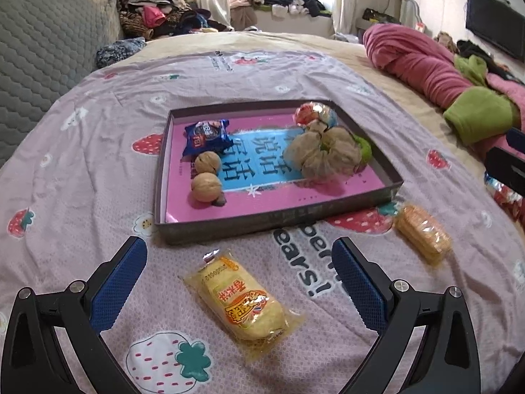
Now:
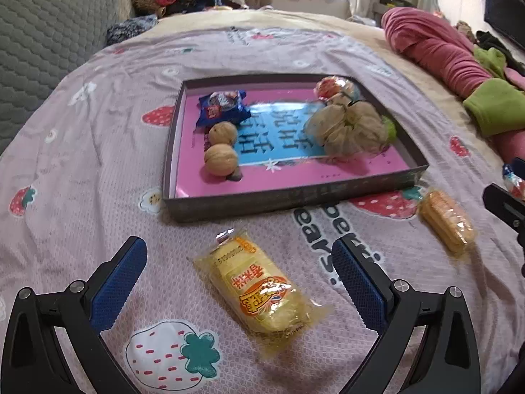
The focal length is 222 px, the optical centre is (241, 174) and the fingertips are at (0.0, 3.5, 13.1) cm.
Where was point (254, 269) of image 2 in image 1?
[237, 284]
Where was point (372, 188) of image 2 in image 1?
[348, 207]
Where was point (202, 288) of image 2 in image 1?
[192, 303]
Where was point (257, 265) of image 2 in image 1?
[239, 281]
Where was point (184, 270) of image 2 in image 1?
[175, 287]
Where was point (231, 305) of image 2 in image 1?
[219, 316]
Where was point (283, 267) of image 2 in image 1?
[264, 282]
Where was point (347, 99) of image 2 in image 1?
[323, 125]
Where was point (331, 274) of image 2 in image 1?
[309, 287]
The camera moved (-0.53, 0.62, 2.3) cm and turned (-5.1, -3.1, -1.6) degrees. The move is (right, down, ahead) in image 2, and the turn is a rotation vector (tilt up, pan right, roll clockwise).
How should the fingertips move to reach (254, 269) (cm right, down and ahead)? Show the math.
In image 1: (237, 284)
Lens distortion: small
Corrected for the turn = (237, 284) rotated by (5.1, 3.1, 1.6) degrees = (246, 260)
Disparity in y = 260 − 269 = -9 px, too small to triangulate
Depth by eye ≈ 14.2 cm
Right of the camera ≈ 0.9 cm
Down from the camera ≈ 6.5 cm
Offset = (right, down, depth) − fingertips = (0.9, 6.5, 14.2) − (0.0, 3.5, 13.1) = (0.9, 3.0, 1.1) cm
Between the fingers? no
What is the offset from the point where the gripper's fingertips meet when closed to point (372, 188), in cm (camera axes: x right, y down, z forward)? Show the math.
In image 1: (348, 207)
Lens distortion: too large to triangulate
Depth by eye ≈ 20.6 cm
Right of the camera ≈ 14.0 cm
Down from the camera ≈ 1.5 cm
Offset = (right, down, depth) − fingertips = (14.0, 1.5, 20.6) − (0.0, 3.5, 13.1) = (14.0, -2.0, 7.5) cm
Between the fingers? no
